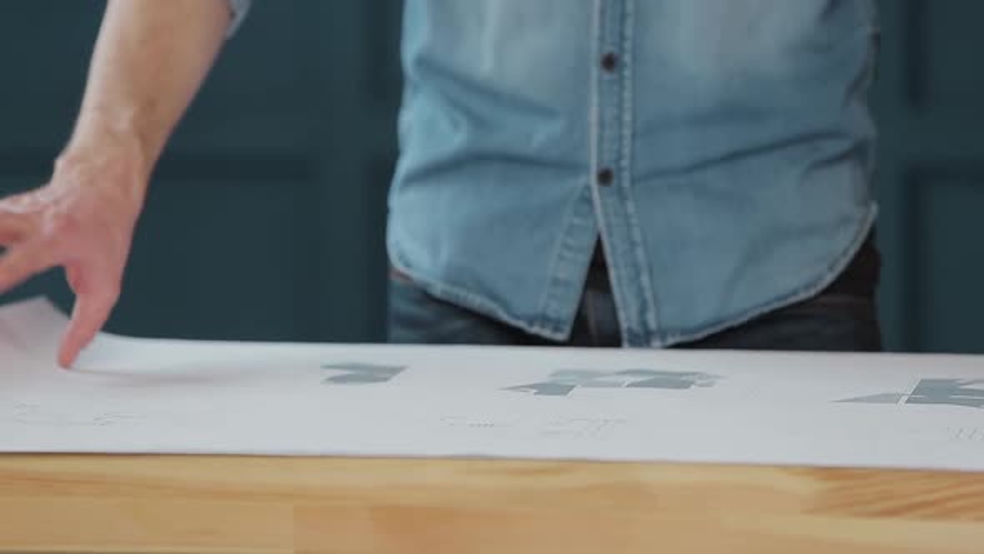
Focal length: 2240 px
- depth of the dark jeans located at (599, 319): 66 inches
